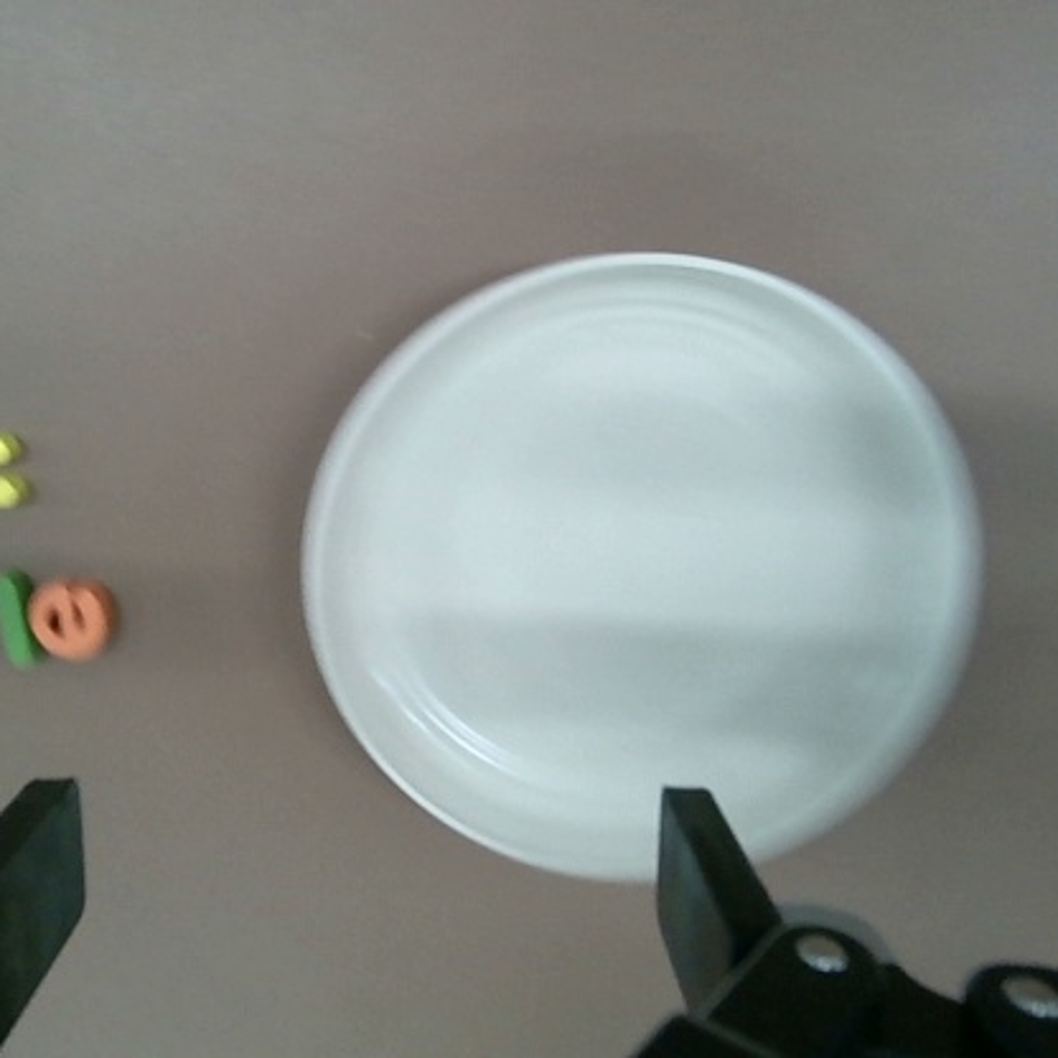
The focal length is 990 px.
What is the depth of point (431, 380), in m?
0.30
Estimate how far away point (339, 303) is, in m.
0.31
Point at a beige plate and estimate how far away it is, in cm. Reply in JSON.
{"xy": [642, 560], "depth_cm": 31.5}
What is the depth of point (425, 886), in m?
0.35
